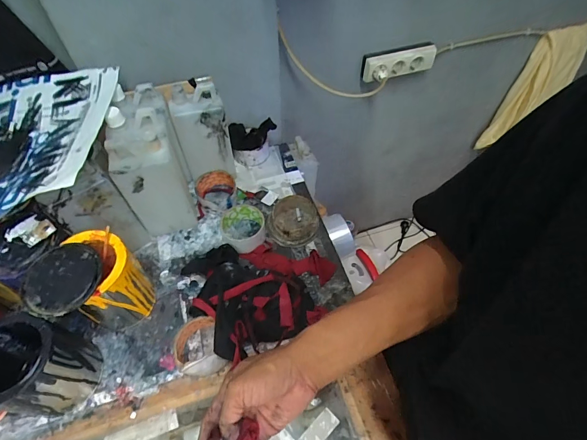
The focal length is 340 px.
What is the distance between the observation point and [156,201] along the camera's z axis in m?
0.590

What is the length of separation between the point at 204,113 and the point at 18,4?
316 mm

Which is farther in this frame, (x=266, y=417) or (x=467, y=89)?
(x=467, y=89)

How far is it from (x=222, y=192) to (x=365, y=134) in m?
0.594

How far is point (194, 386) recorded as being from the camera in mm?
523

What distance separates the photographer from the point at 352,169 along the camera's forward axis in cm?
125.8

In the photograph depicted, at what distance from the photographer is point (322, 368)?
346 mm

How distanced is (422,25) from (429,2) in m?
0.073

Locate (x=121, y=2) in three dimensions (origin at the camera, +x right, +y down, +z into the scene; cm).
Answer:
(-27.4, -34.7, 54.3)

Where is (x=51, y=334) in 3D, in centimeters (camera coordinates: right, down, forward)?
(-30.9, 14.6, 43.4)

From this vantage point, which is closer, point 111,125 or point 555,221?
point 555,221

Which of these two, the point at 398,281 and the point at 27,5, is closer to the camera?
the point at 398,281

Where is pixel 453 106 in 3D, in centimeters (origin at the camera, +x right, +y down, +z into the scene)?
(51.8, -36.9, 110.1)

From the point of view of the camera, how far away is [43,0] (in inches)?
20.08

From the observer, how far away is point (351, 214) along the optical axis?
1466mm

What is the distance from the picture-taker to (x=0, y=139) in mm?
542

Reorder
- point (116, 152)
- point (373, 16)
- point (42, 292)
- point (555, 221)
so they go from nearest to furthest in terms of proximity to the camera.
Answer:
point (555, 221) → point (42, 292) → point (116, 152) → point (373, 16)

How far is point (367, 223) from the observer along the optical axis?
4.994 feet

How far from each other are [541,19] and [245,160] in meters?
0.970

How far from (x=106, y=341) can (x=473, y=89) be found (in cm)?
117.7

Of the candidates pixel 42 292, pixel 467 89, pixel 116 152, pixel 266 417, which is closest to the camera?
pixel 266 417

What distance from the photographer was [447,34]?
854 millimetres

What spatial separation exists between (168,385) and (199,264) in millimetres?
200
